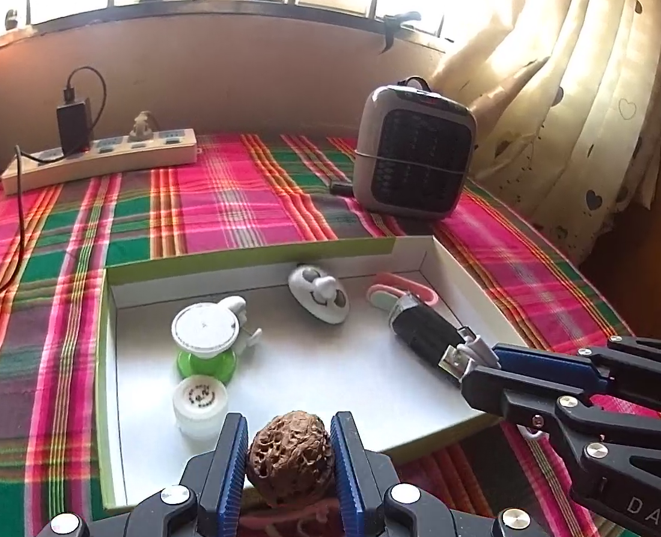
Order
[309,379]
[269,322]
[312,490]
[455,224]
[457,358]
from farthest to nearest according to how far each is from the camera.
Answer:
[455,224]
[269,322]
[309,379]
[457,358]
[312,490]

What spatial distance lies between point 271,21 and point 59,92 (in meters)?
0.34

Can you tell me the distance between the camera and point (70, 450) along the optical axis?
133 millimetres

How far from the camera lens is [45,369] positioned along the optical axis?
164mm

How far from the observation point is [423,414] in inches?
7.70

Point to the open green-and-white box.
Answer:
(104, 378)

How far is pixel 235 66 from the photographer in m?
0.51

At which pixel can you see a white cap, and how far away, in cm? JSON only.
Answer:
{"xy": [201, 402], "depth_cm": 15.4}

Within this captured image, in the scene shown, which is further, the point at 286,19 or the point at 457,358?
the point at 286,19

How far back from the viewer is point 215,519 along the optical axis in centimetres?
6.3

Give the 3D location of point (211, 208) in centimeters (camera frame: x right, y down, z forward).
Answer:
(-10.8, -5.8, 33.0)

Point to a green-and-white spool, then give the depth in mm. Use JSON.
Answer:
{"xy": [204, 342], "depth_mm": 167}

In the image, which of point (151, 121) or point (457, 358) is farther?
point (151, 121)

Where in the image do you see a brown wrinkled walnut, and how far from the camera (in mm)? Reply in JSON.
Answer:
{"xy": [289, 456], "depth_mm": 92}

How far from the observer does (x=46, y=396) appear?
0.15 m

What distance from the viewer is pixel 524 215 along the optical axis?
734 mm

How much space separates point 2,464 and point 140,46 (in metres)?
0.56

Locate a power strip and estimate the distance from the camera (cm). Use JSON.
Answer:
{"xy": [101, 158], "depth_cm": 36.2}

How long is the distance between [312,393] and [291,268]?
0.09 m

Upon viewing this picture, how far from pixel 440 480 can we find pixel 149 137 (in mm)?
467

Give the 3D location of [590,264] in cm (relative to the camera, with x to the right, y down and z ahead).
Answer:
(75.1, -4.6, 88.0)

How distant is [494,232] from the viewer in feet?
1.40

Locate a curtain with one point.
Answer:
[576, 71]
